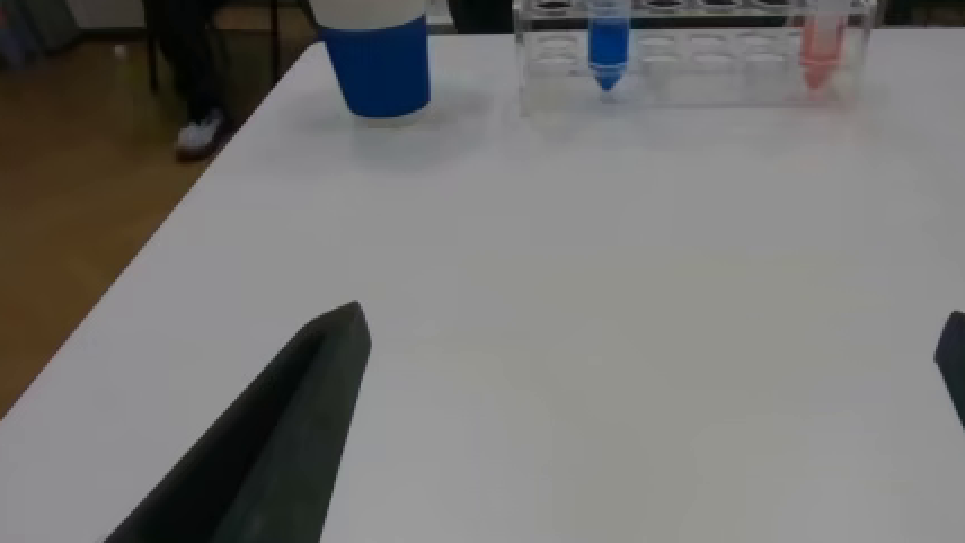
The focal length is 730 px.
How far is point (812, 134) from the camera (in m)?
0.485
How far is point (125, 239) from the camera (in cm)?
171.8
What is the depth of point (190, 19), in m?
1.909
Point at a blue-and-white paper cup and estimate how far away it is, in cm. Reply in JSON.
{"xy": [388, 57], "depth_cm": 46.6}
